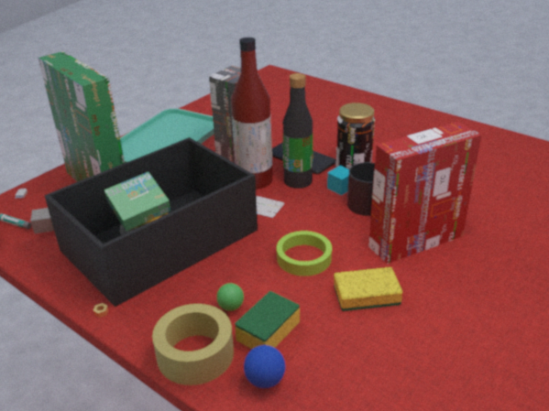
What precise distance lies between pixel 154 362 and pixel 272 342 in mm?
172

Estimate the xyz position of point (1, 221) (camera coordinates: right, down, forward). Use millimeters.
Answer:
(-529, 32, 1183)

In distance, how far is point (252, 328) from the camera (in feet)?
2.892

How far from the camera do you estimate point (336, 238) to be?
111.2 centimetres

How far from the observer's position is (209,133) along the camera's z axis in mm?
1445

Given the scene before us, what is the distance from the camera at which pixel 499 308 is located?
0.952m

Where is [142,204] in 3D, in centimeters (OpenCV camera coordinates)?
(-22.4, -0.2, 103.9)

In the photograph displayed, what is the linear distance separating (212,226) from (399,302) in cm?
33.6

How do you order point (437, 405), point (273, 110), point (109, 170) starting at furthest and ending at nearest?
point (273, 110)
point (109, 170)
point (437, 405)

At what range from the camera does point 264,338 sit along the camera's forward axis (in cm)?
86.5

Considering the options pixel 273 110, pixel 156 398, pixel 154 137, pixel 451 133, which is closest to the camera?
pixel 451 133

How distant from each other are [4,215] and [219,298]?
510 mm

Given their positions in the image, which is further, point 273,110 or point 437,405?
point 273,110

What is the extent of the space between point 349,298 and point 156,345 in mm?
299

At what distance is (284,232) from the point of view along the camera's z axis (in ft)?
3.705

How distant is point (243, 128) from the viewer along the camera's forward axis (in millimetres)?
1180

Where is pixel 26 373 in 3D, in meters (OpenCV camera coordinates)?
(-0.739, 0.501, 1.816)

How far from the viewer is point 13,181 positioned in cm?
273.2

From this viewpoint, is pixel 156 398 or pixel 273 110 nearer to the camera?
pixel 273 110

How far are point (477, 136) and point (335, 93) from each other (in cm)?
69.4

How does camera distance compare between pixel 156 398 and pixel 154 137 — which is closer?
pixel 154 137

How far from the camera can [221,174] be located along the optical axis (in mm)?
1145

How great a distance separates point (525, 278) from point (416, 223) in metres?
0.197
